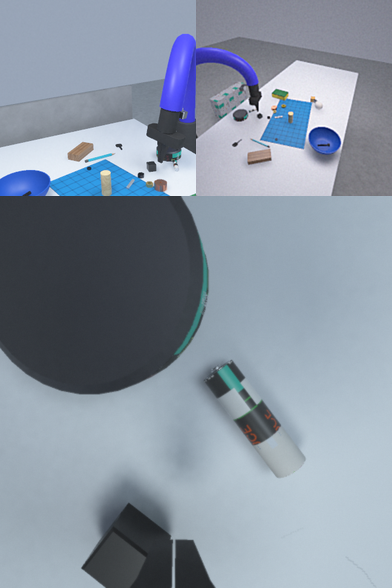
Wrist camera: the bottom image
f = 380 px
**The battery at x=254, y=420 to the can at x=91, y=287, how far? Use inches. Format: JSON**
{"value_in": 3}

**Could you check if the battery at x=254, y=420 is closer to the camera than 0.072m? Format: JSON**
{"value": false}

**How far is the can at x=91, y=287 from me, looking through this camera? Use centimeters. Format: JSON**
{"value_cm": 13}

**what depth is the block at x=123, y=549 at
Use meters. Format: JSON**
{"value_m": 0.15}

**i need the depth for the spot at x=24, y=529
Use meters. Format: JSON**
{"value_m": 0.18}

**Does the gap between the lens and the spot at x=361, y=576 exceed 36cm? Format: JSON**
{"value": false}

